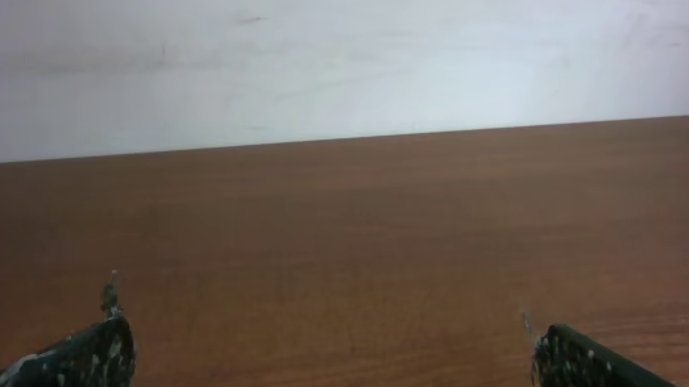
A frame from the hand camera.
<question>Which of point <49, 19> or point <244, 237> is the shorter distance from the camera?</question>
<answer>Point <244, 237> is the nearer one.</answer>
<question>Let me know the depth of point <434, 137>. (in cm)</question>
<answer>Roughly 62.1 cm from the viewpoint.</answer>
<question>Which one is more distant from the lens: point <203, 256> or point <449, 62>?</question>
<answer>Looks like point <449, 62>.</answer>
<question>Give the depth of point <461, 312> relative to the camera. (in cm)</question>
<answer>Point <461, 312> sits about 32.9 cm away.</answer>
